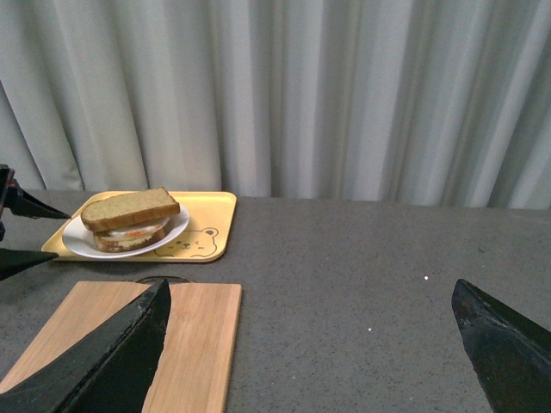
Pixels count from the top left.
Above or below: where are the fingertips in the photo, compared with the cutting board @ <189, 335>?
The fingertips appear above the cutting board @ <189, 335> in the photo.

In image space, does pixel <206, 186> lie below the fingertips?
No.

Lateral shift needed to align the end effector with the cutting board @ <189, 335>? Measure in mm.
Roughly 111 mm to the left.

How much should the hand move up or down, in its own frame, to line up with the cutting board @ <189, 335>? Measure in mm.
You'd move 262 mm down.

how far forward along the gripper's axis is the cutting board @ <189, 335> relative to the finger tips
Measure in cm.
Roughly 20.0 cm ahead of the tips.

